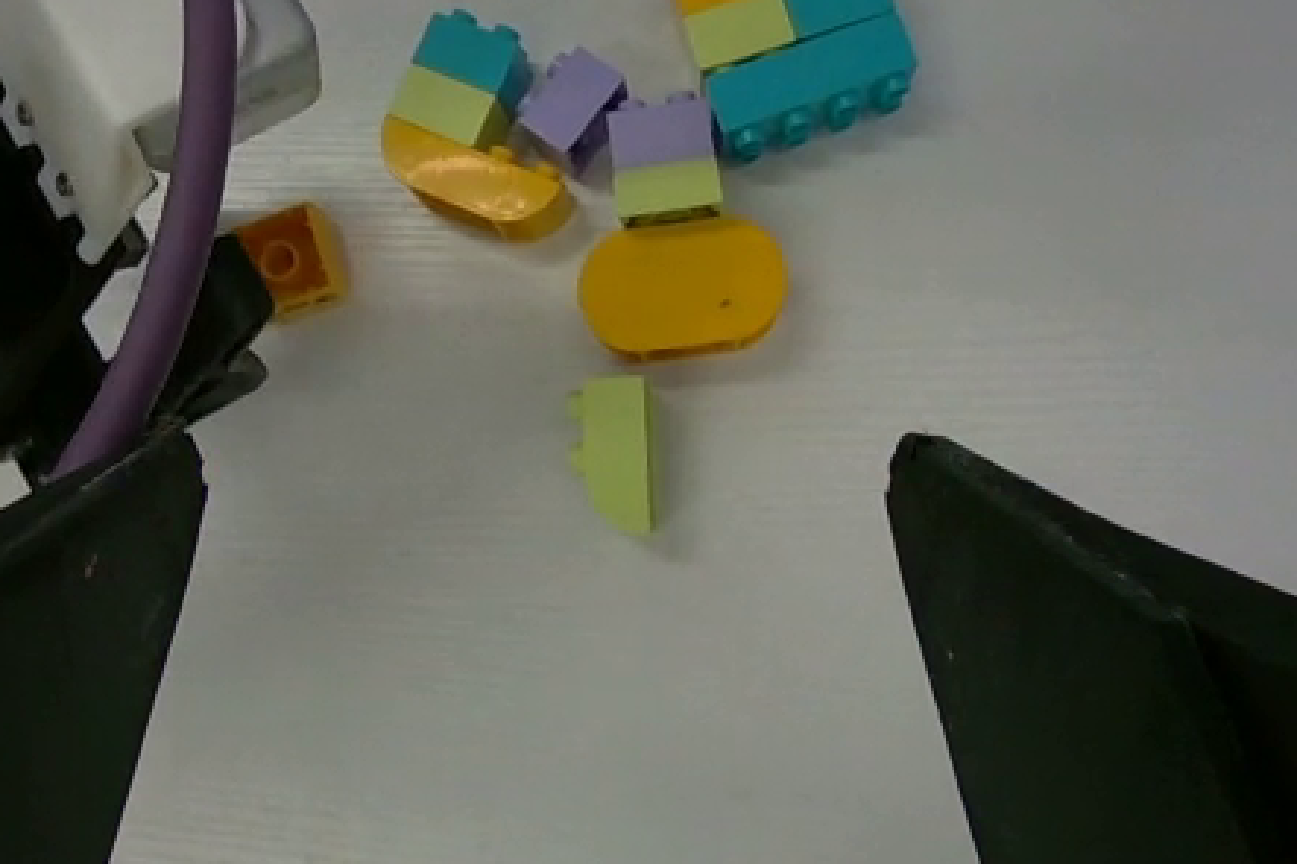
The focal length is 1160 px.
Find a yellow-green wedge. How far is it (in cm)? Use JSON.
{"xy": [619, 455], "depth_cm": 34.5}
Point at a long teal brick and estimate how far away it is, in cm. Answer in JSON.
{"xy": [818, 86], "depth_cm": 35.3}
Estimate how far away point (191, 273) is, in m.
0.19
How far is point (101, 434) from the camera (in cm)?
18.6
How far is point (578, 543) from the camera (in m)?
0.37
